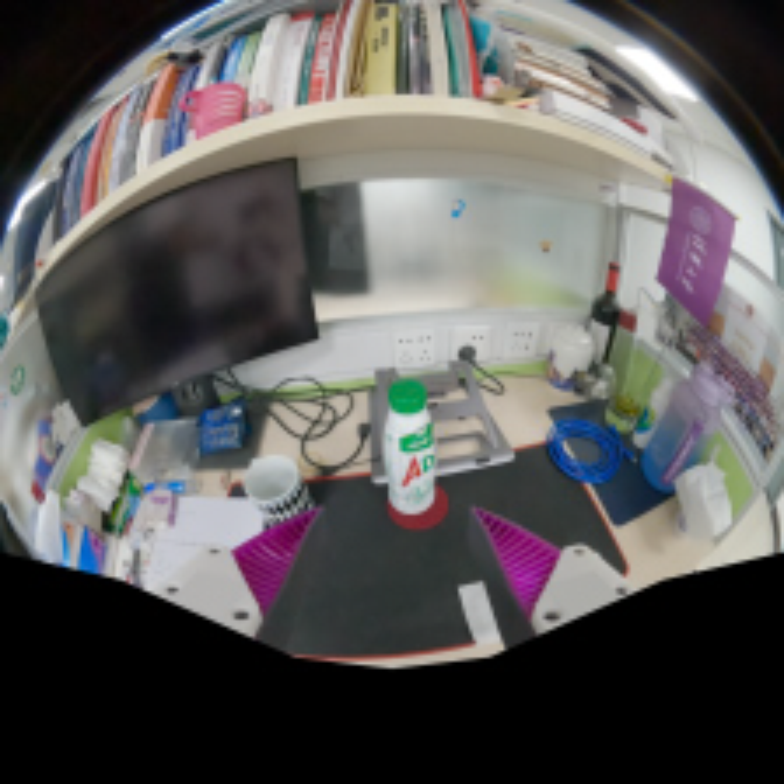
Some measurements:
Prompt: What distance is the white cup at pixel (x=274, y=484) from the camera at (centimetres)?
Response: About 39.1 cm from the camera.

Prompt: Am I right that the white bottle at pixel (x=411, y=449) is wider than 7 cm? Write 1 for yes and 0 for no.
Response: 0

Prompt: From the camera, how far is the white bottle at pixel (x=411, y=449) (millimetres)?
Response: I'd estimate 328 mm.

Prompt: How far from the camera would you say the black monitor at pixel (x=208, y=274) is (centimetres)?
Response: Roughly 36.9 cm.

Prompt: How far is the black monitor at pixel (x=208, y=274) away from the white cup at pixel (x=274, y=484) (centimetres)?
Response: Straight line: 32.3 cm.

